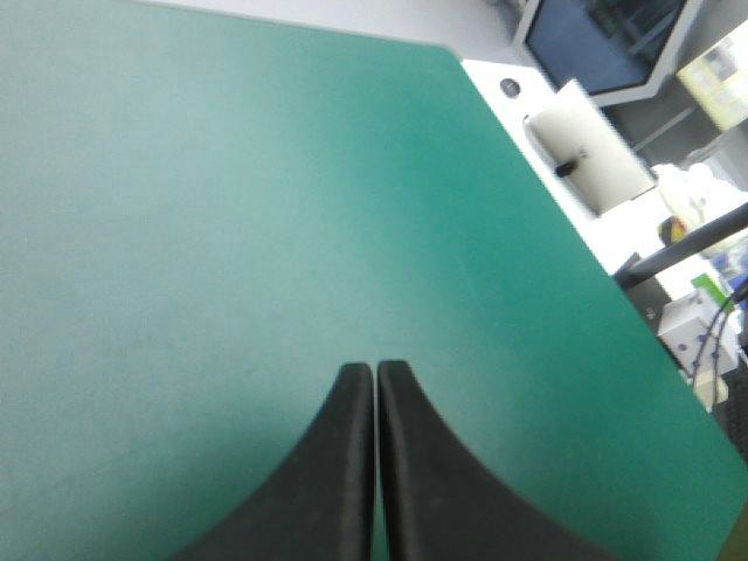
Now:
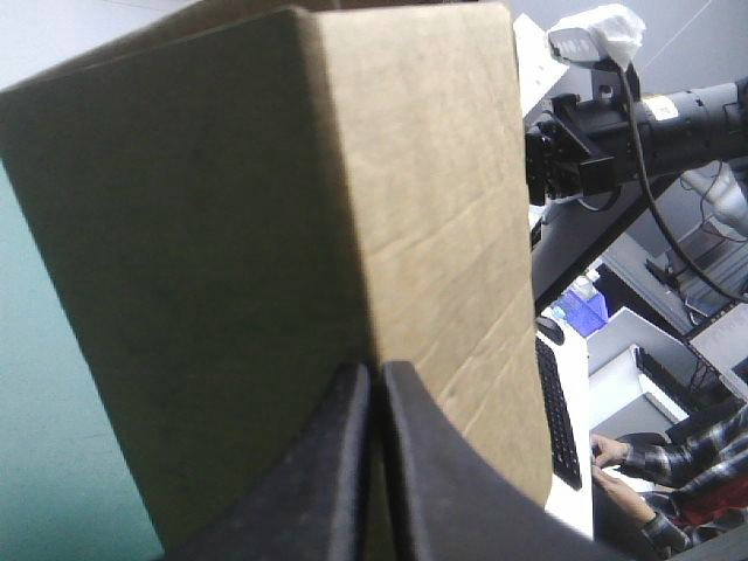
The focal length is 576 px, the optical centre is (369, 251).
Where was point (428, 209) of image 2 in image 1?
out of view
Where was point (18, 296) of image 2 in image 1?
[338, 200]
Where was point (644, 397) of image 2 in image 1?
out of view
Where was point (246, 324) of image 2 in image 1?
out of view
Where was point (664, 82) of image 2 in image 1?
out of view
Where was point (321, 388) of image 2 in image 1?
moved
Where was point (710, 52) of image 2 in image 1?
out of view
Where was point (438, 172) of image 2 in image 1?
out of view
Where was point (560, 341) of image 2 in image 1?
out of view
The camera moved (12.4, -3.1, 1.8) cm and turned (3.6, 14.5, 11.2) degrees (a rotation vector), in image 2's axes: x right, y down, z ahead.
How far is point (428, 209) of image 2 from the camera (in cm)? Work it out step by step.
In image 1: out of view, so can't triangulate
Depth by eye ≈ 13.8 cm
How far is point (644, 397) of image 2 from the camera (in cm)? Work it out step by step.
In image 1: out of view, so can't triangulate
Depth by eye ≈ 168.4 cm
